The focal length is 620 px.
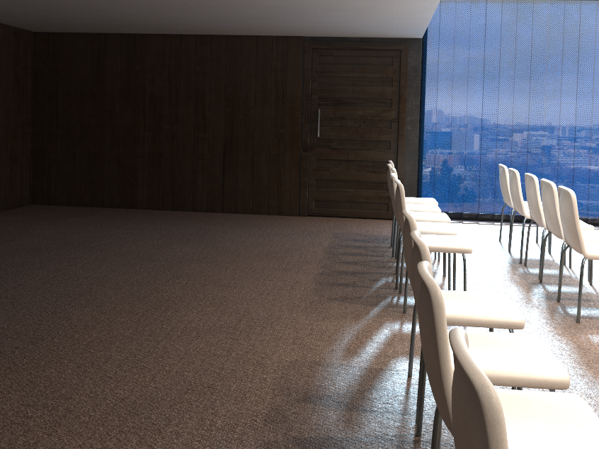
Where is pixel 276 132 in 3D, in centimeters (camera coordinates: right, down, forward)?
(-32, -125, 842)

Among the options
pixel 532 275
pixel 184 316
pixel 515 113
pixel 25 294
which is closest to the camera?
pixel 184 316

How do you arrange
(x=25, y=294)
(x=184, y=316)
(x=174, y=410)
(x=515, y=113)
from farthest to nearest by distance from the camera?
(x=515, y=113), (x=25, y=294), (x=184, y=316), (x=174, y=410)

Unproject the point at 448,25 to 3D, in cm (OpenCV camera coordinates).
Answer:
(203, -270, 812)

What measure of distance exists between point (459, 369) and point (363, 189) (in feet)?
24.0

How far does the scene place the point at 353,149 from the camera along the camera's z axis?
8352 millimetres

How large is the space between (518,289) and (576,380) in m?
1.81

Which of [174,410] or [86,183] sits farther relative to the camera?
[86,183]

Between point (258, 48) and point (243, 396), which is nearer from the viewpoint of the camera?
point (243, 396)

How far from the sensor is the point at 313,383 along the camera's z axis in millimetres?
3235

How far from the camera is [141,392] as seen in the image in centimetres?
310

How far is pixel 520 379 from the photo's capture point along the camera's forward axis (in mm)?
2170

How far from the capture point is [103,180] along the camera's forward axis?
29.0 feet

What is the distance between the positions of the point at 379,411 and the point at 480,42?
21.2 feet

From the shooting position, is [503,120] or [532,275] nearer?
[532,275]

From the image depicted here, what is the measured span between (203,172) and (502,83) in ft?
14.0

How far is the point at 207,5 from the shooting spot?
20.1 feet

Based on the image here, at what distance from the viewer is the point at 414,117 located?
26.8 feet

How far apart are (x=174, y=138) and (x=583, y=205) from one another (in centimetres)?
565

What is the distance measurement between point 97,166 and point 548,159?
624cm

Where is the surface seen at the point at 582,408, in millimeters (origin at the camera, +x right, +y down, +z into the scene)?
(854, 551, 1935)

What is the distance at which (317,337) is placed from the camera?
3889 millimetres

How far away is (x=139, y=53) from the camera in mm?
8488
